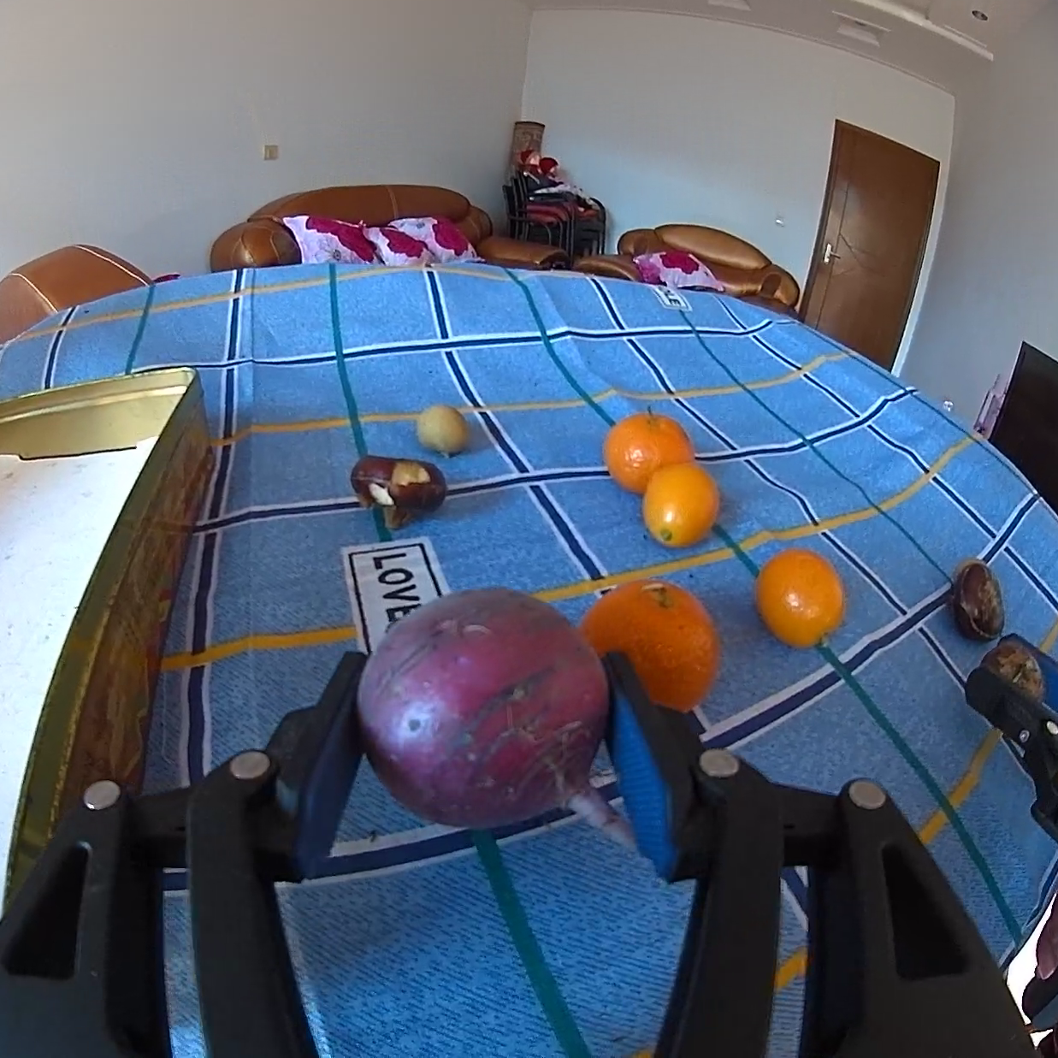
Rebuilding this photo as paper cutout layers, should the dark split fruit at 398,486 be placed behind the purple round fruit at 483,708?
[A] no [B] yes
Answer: [B]
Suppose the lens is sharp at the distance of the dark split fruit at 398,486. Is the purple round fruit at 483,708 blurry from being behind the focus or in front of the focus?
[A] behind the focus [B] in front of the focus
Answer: [B]
